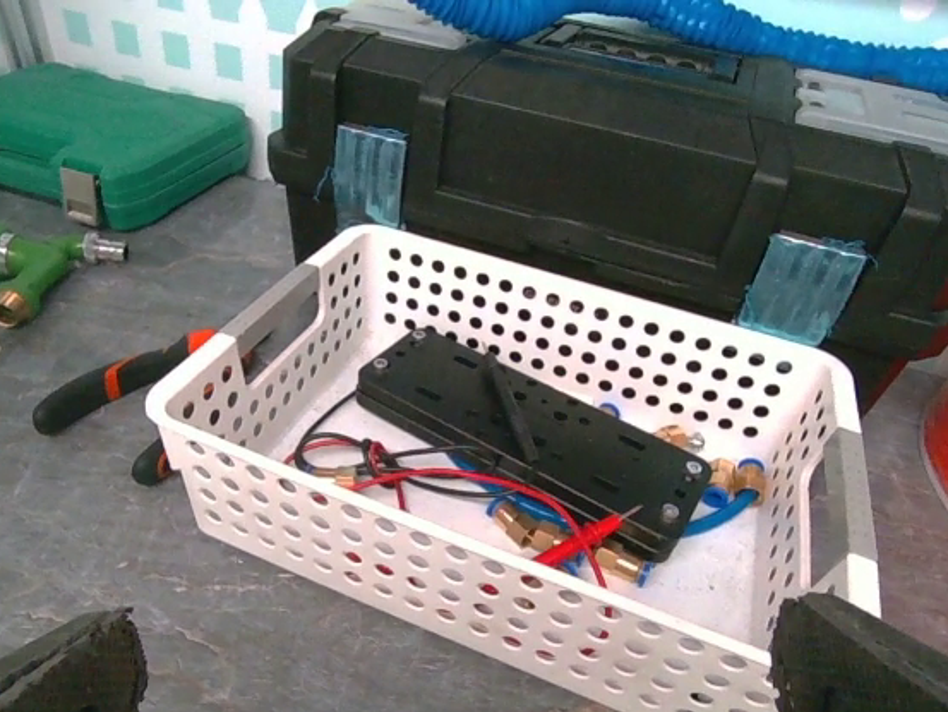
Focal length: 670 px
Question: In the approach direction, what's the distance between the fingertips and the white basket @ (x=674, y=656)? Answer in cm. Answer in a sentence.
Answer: The forward offset of the white basket from the gripper's fingertips along the tool axis is 10.3 centimetres.

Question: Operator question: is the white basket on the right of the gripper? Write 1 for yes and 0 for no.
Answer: 1

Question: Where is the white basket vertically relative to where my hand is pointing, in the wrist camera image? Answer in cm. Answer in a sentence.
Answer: To line the gripper up with the white basket in its own frame, it must move 11.4 centimetres down.

